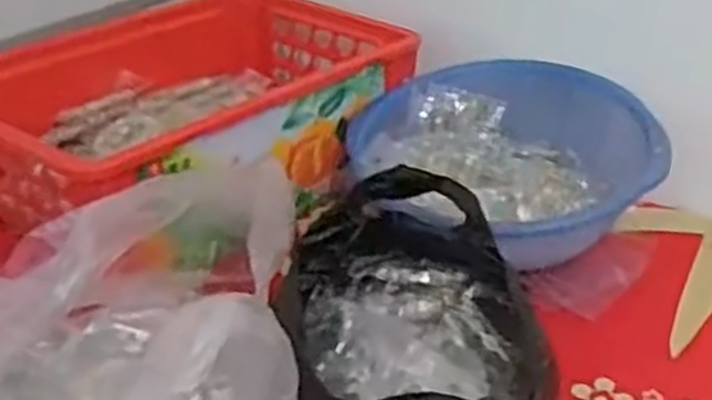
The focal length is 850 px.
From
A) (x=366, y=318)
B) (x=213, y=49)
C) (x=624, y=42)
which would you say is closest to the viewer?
(x=366, y=318)

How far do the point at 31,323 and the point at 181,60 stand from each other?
1.609 feet

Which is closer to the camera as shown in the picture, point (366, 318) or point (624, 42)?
point (366, 318)

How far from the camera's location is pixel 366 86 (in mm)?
788

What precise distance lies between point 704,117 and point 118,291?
22.21 inches

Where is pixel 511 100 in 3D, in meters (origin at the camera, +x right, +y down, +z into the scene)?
(0.153, -0.097, 0.810)

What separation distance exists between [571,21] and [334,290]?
0.374 metres

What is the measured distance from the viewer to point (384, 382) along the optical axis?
1.671 feet

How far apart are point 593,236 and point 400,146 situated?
19.4 centimetres

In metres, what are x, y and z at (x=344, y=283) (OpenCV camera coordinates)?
(-0.005, 0.057, 0.590)

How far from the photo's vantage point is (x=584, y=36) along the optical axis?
0.787m

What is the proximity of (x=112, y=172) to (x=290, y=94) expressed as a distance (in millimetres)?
173

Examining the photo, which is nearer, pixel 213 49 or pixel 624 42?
pixel 624 42

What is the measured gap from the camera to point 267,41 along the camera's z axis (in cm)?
93.0

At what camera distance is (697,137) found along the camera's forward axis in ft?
2.637

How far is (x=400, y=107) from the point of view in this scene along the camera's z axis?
31.15 inches

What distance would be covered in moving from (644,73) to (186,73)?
455 mm

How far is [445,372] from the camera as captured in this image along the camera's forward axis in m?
0.499

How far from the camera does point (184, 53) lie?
880 mm

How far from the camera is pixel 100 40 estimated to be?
0.829m

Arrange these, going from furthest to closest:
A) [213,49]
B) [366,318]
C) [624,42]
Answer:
[213,49] > [624,42] > [366,318]

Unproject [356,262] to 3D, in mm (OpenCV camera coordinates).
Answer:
(2, 42, 586)
